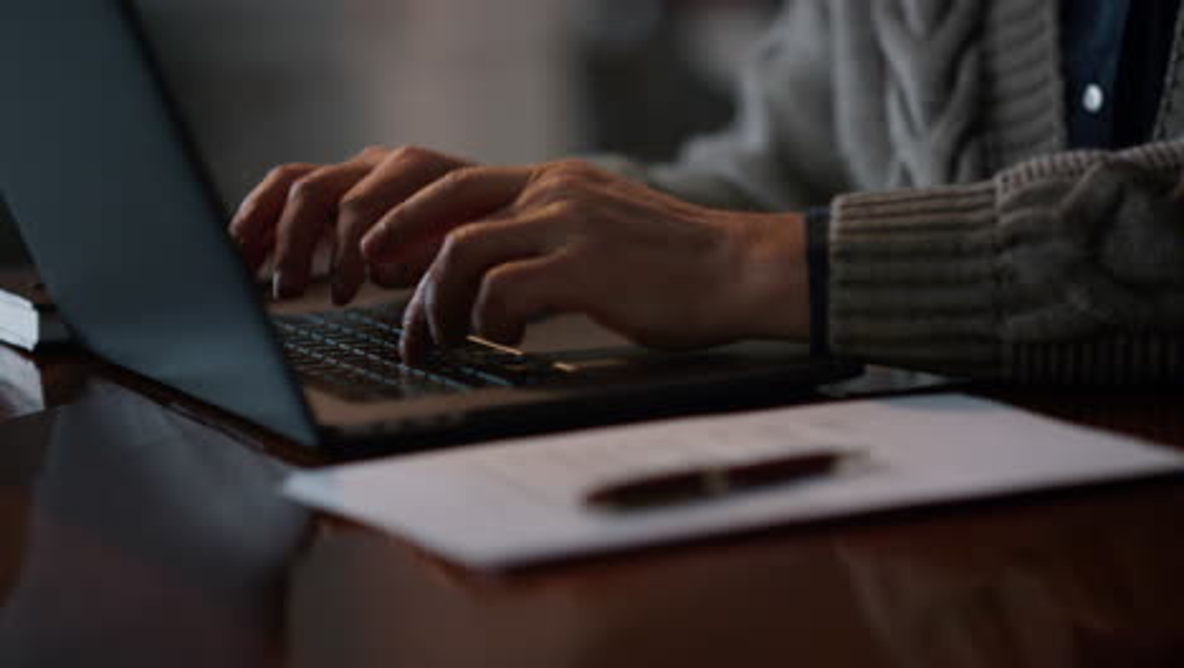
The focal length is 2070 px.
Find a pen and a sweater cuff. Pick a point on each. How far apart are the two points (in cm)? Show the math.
Pen: pixel (714, 482), depth: about 74.4 cm
Sweater cuff: pixel (917, 279), depth: about 95.6 cm
Difference across the image: about 13.2 cm
Depth difference = 95.6 - 74.4 = 21.2 cm
Total distance = sqrt(difference across the image^2 + depth difference^2) = sqrt(13.2^2 + 21.2^2) = 25.0 cm
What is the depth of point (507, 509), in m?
0.74
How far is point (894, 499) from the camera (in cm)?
74.8
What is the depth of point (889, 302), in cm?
95.6
